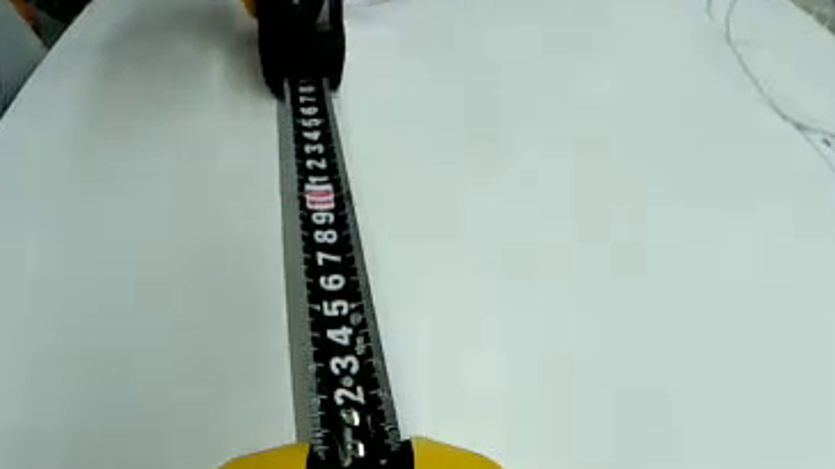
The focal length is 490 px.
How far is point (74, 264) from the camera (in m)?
0.170
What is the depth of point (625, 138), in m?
0.232
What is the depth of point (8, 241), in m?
0.177
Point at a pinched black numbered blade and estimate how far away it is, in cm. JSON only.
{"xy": [351, 426], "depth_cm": 11.9}
